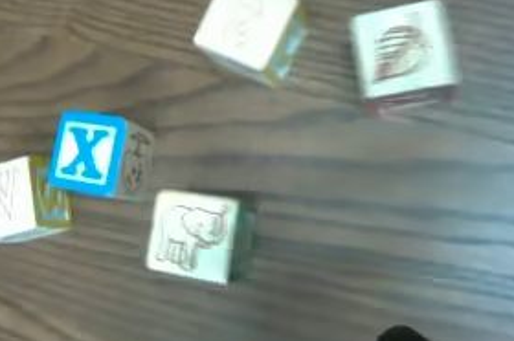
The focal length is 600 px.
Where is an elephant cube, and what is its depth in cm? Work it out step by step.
Location: (204, 222)
Opposite edges: (195, 278), (209, 195)
Span in the image = √((209 − 195)² + (278 − 195)²) = 84 px
True span ≈ 2.9 cm
Depth = focal length × true span / span in the image = 600 × 2.9 / 84 = 20.7 cm
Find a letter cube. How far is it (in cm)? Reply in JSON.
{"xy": [254, 30], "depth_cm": 21.8}
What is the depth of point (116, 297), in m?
0.248
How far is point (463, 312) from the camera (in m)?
0.207
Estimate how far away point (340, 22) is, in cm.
23.9
